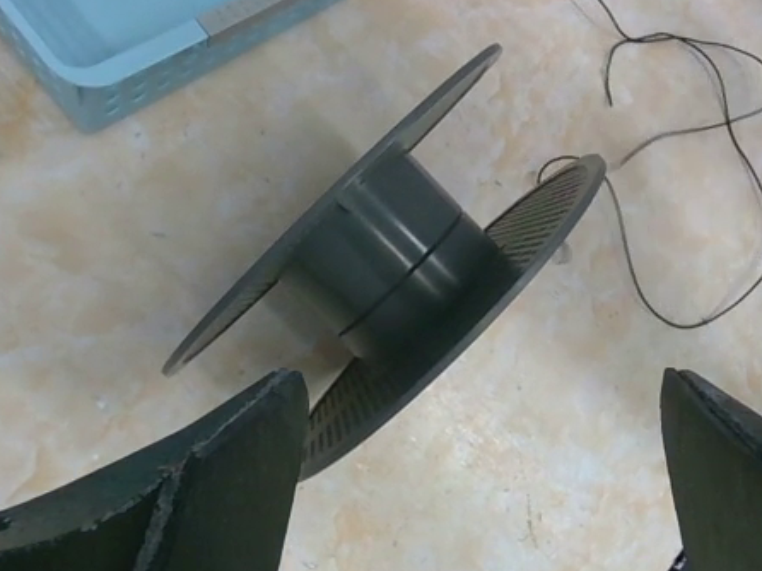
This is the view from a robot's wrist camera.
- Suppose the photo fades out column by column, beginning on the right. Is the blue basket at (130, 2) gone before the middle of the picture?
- no
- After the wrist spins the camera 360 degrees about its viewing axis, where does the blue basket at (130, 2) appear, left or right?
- left
